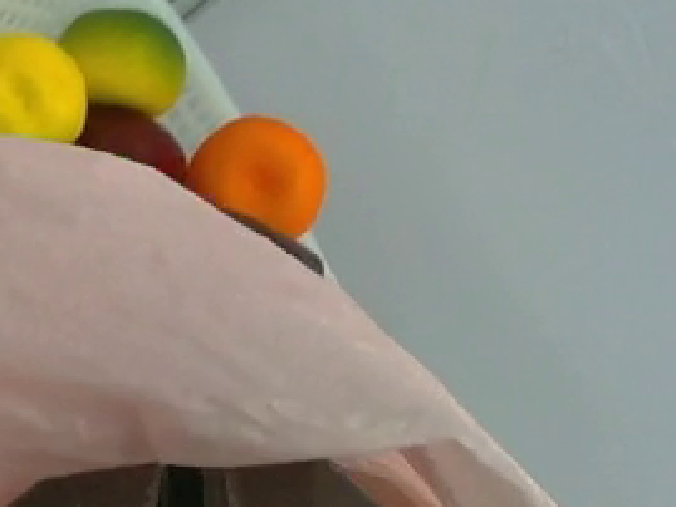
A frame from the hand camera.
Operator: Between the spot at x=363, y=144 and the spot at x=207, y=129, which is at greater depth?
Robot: the spot at x=363, y=144
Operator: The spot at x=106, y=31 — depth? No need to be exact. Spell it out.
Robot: fifty-three centimetres
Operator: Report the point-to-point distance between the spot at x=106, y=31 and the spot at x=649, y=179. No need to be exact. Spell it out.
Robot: thirty-seven centimetres
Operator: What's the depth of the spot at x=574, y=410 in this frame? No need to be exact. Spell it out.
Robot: sixty-nine centimetres
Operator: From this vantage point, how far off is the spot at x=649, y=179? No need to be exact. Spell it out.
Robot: sixty-eight centimetres
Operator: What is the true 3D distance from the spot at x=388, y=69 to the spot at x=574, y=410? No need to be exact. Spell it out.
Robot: twenty-seven centimetres
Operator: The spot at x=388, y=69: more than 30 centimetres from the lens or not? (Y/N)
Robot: Y
